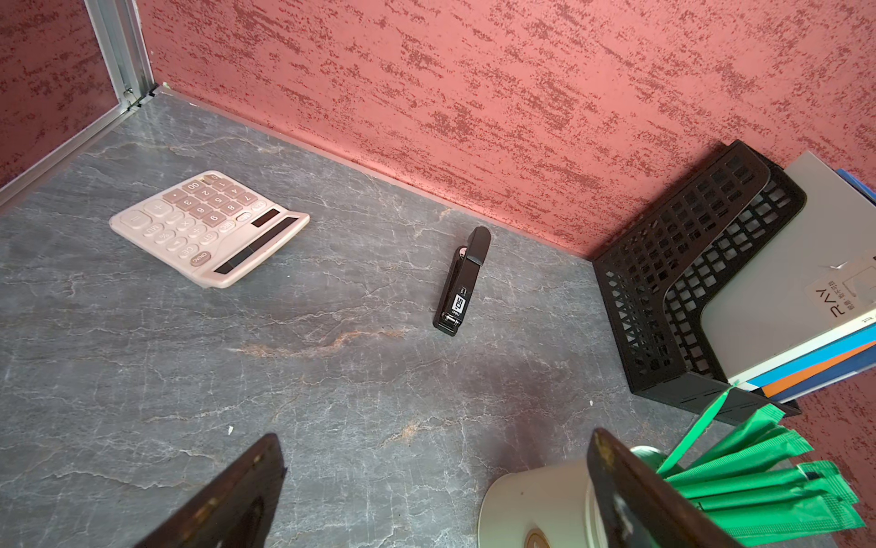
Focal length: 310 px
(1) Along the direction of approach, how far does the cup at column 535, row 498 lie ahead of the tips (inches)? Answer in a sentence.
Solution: It's 2.9 inches.
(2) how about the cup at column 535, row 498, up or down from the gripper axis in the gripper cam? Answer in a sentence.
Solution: Go down to aim at the cup at column 535, row 498.
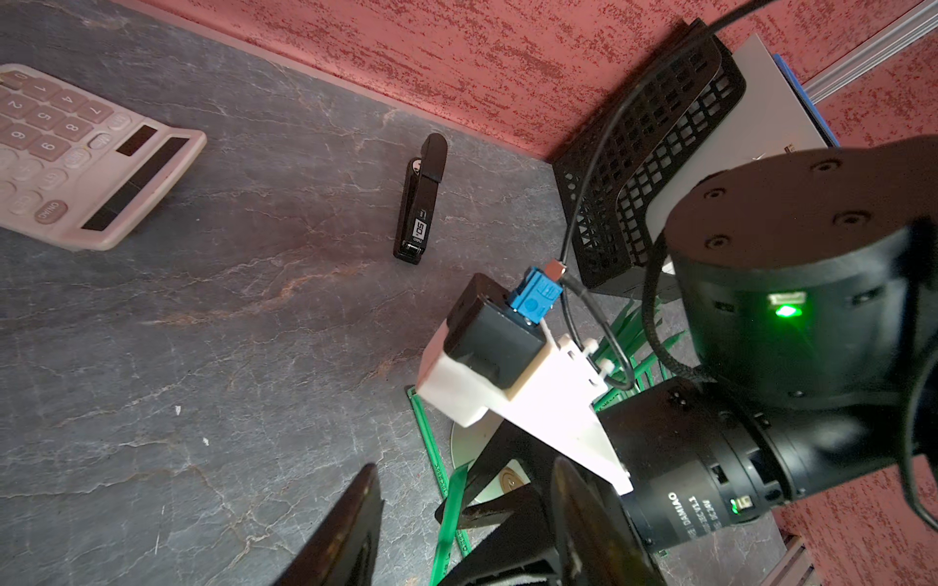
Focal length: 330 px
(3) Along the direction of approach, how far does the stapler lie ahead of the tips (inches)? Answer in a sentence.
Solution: It's 12.4 inches.
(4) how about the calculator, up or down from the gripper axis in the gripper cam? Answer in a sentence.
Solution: Go up to aim at the calculator.
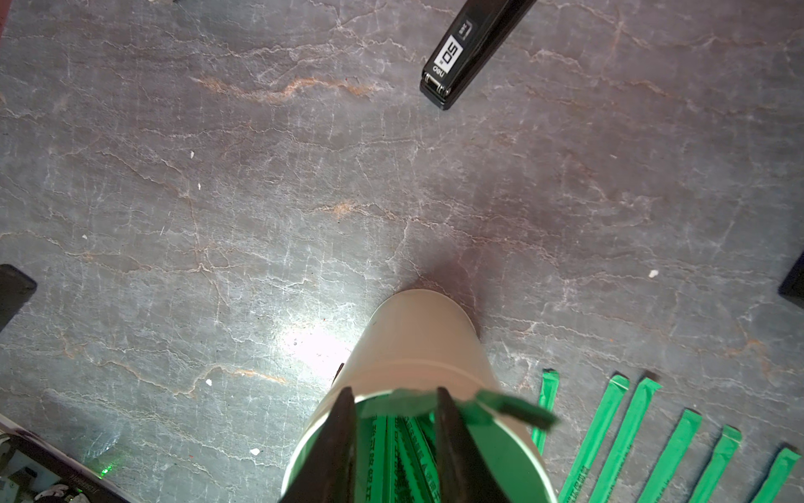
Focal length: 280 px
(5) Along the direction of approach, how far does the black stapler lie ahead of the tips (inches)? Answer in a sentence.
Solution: It's 7.2 inches.
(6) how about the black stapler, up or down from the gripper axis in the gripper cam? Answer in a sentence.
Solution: Go up to aim at the black stapler.
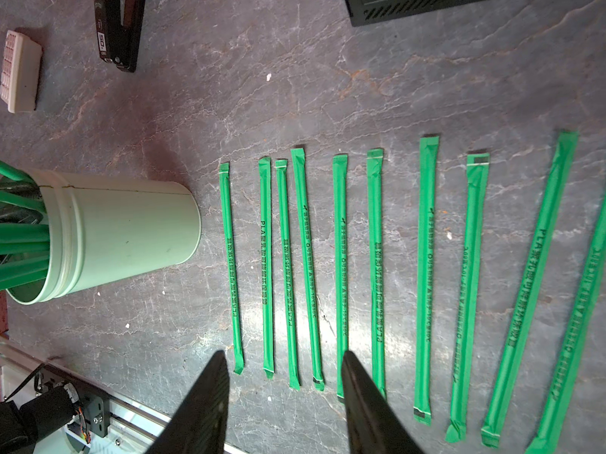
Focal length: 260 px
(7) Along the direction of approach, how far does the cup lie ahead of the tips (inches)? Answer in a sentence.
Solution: It's 6.1 inches.
